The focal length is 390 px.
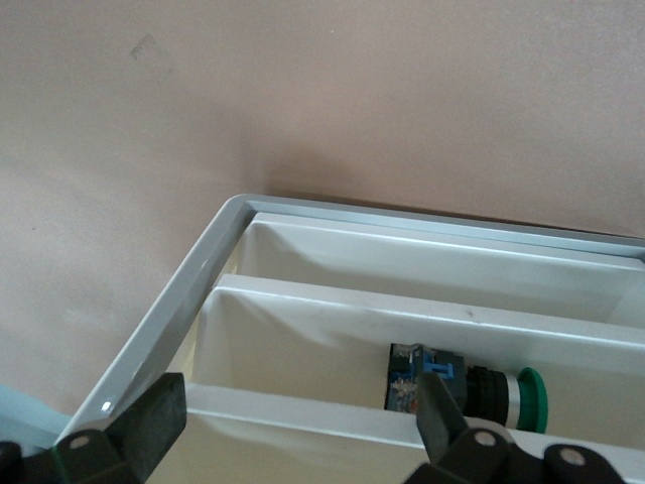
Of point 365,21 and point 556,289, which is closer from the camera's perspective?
point 365,21

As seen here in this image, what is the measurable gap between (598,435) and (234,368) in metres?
0.211

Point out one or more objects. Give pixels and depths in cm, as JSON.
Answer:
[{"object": "green-capped button", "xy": [473, 383], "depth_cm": 19.5}]

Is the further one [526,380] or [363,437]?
[526,380]

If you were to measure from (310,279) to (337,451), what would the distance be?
13.3 cm

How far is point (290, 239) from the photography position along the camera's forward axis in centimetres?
26.0

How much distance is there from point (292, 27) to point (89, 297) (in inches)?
12.44

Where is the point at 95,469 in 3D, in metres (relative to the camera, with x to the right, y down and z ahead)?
(-0.055, 0.053, 0.093)

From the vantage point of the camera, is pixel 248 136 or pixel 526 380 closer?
pixel 526 380

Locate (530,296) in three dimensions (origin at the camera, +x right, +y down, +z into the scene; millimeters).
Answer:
(137, 34, 260)

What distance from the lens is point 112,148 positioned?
279 millimetres

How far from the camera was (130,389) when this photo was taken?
0.473 feet

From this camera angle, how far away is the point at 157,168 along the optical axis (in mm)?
281

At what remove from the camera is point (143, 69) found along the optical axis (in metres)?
0.242

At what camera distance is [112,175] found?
0.292 metres

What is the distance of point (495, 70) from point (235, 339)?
205mm

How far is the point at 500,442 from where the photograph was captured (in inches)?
4.04

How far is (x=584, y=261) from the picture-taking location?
241mm
